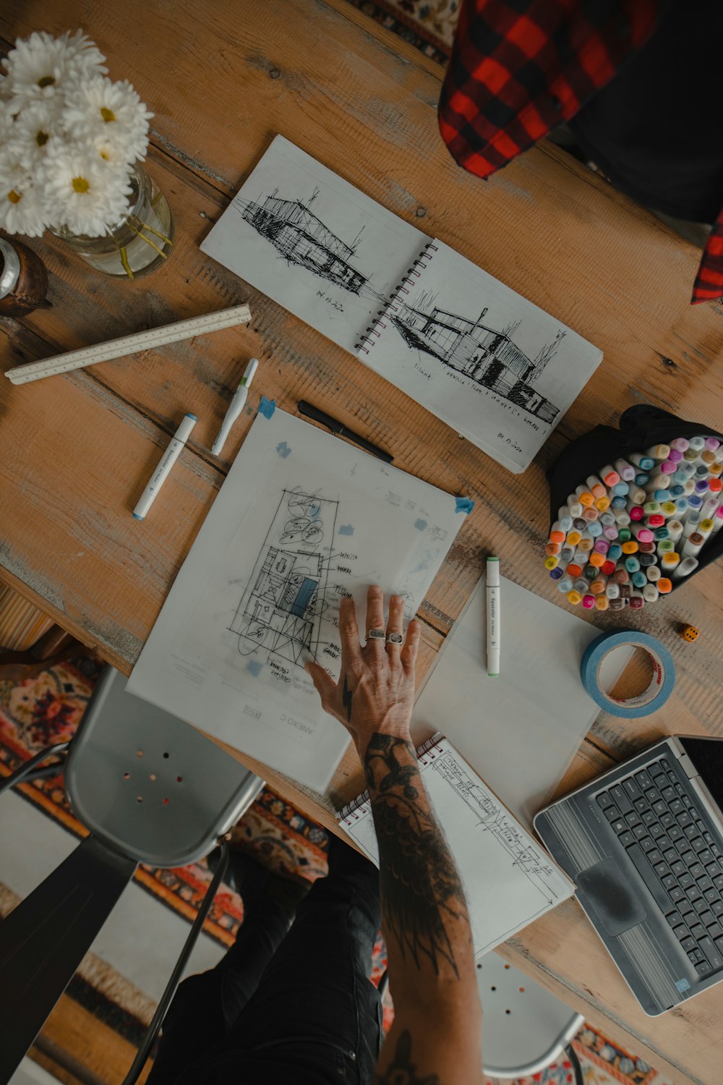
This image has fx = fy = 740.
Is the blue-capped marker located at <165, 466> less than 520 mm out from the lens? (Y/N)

N

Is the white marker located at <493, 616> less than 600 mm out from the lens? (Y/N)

N

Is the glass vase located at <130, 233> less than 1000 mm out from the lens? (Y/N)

Y

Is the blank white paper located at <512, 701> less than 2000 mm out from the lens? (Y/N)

Y

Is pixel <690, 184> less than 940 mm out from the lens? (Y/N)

Y

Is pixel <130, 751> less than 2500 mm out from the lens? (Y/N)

Y

